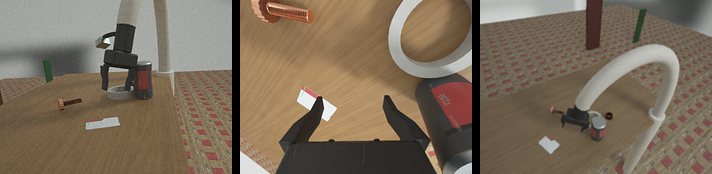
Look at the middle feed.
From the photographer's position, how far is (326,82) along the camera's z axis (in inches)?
8.75

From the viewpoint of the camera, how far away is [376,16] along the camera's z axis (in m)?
0.155

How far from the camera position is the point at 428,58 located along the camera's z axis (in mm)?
164

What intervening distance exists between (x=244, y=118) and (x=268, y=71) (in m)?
0.258

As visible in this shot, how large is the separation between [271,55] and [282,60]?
0.023 m

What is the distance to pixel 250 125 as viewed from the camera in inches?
14.94

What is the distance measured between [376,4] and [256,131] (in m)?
0.514

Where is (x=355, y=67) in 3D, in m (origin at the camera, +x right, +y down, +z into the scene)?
(-0.001, -0.033, 0.195)

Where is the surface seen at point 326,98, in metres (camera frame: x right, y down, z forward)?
(-0.063, 0.023, 0.242)

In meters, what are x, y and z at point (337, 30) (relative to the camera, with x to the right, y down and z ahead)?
(-0.028, -0.084, 0.174)

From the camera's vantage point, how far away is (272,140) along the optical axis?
393 millimetres

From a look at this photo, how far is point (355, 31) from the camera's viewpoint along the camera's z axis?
169mm

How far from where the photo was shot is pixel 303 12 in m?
0.151

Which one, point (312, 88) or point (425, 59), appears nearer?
point (425, 59)

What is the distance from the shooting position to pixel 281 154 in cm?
42.5

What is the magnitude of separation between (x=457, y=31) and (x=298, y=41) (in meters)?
0.226

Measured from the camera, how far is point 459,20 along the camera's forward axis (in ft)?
0.456

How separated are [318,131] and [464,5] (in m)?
0.341

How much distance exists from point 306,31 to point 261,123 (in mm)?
341
